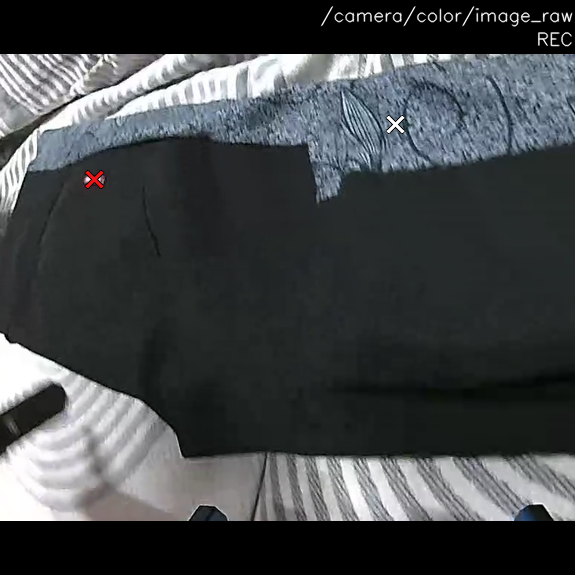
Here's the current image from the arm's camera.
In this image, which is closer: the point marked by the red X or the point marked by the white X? In the comparison between the point marked by the red X and the point marked by the white X, the closer to the camera is the point marked by the white X.
